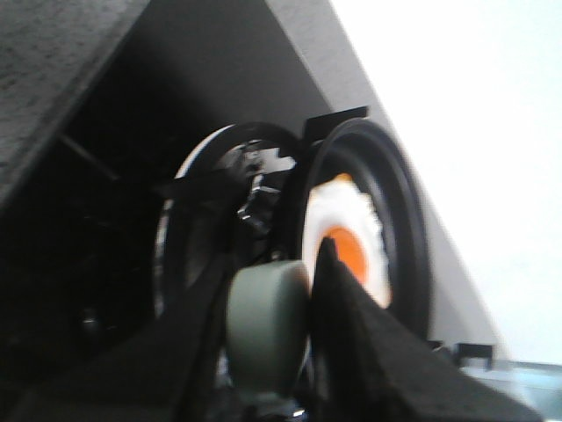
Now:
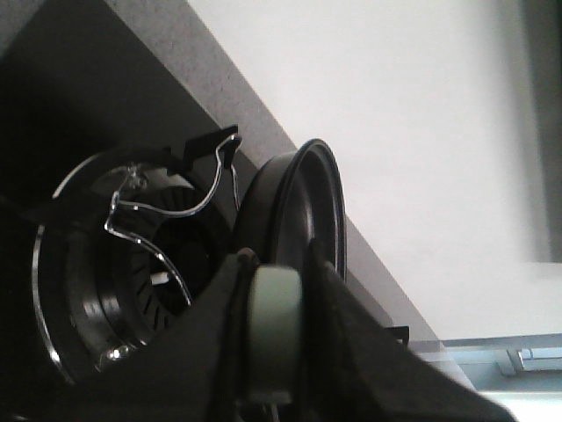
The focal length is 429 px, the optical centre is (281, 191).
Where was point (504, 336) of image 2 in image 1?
out of view
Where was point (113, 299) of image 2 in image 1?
hidden
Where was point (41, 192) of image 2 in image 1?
[169, 165]
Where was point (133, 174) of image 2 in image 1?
[253, 154]
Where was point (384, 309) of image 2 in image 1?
[468, 323]
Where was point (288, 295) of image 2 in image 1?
moved
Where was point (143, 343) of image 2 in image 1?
hidden
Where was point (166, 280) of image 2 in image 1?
hidden
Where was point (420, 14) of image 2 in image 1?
out of view
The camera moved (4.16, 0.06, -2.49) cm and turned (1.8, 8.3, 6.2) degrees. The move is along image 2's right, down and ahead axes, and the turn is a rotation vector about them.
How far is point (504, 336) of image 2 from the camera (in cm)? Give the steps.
Match in image 1: out of view, so can't triangulate
Depth by eye ≈ 104.8 cm
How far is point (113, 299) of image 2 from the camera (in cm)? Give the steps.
Match in image 1: hidden, so can't triangulate
Depth by eye ≈ 24.1 cm
